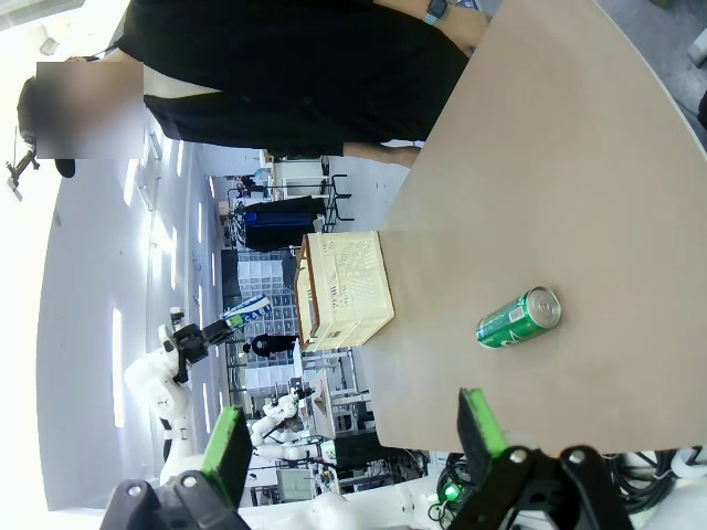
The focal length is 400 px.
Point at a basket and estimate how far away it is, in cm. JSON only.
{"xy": [345, 288], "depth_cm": 102.3}
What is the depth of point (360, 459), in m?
2.808
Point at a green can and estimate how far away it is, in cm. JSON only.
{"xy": [519, 318], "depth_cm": 46.0}
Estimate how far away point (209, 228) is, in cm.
565.5
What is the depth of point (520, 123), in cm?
48.6
